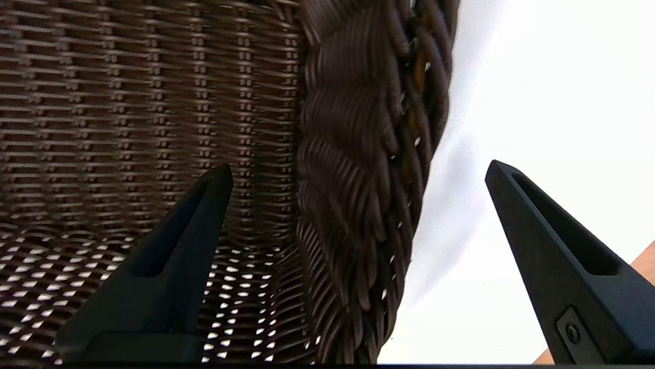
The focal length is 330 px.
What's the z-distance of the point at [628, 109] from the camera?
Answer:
~7.9 inches
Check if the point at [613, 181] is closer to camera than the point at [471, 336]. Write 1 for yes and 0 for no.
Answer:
1
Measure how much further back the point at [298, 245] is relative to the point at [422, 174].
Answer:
~3.5 inches
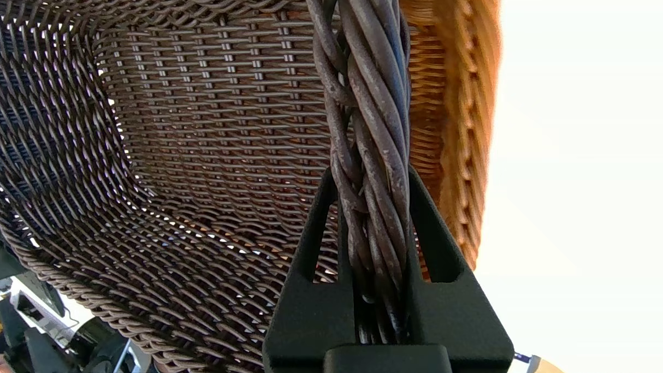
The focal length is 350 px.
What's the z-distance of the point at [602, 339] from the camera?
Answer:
~11.4 inches
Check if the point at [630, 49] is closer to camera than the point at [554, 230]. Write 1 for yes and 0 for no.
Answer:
1
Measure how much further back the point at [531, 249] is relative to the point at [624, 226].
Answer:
~1.6 inches
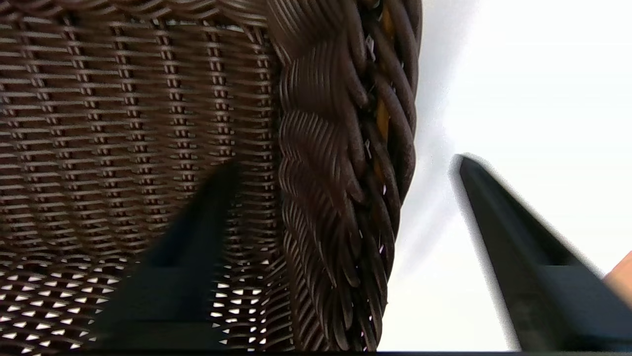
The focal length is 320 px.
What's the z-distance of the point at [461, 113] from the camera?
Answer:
~7.6 inches
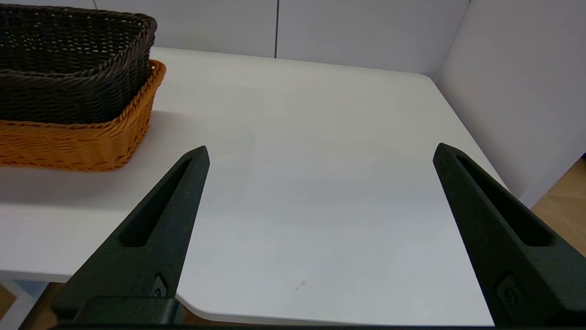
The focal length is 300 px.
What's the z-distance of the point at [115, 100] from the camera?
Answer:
~13.3 inches
